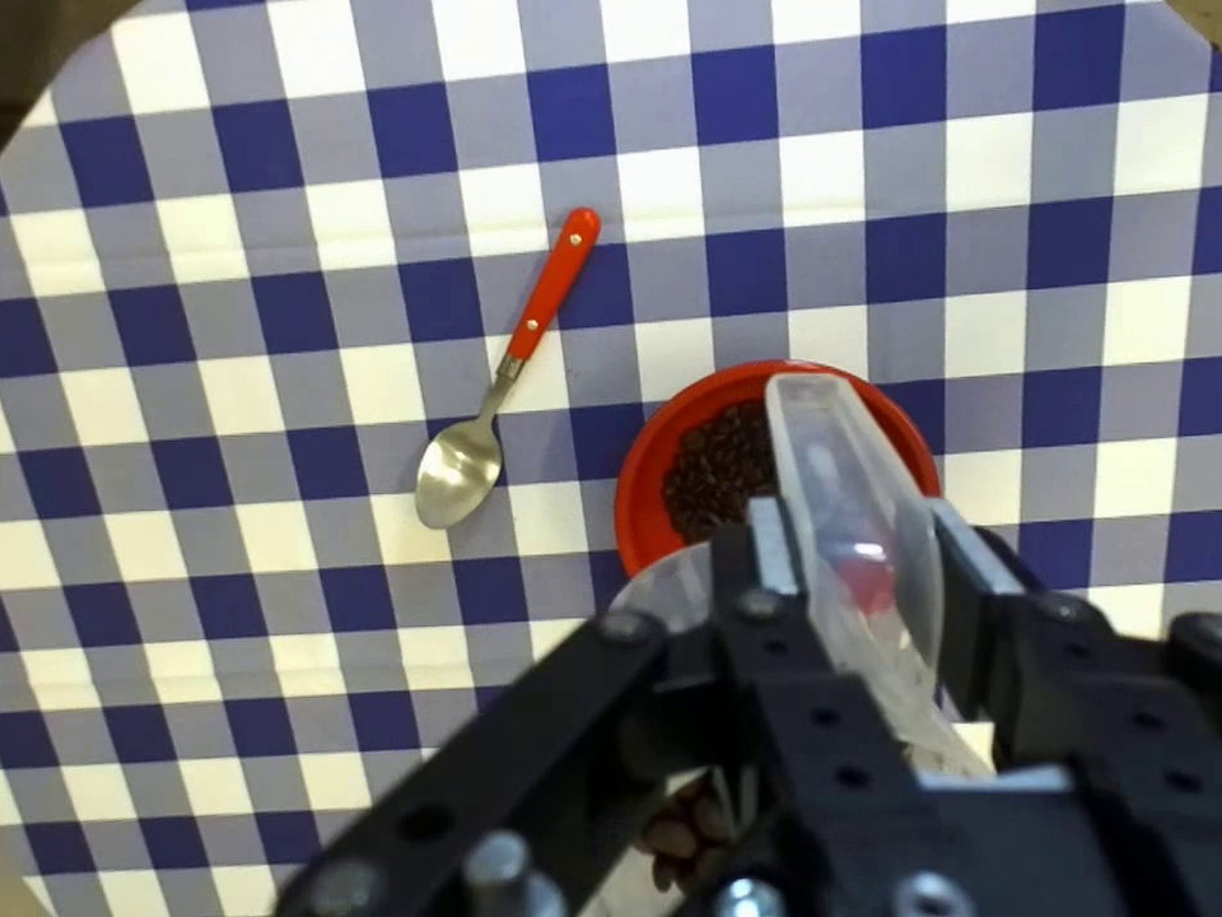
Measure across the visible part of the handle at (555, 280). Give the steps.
Actual size ≈ 9.0 cm
Edges: (516, 359), (591, 209)
Size in the image = √((591 - 516)² + (359 - 209)²) = 168 px
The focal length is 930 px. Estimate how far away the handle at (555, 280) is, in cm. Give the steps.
Depth = focal length · actual size / size in the image = 930 · 9.0 / 168 = 49.8 cm
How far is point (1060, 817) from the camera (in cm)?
9.3
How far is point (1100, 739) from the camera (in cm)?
9.5
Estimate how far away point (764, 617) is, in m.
0.125
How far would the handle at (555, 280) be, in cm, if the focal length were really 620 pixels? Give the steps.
Depth = focal length · actual size / size in the image = 620 · 9.0 / 168 = 33.2 cm
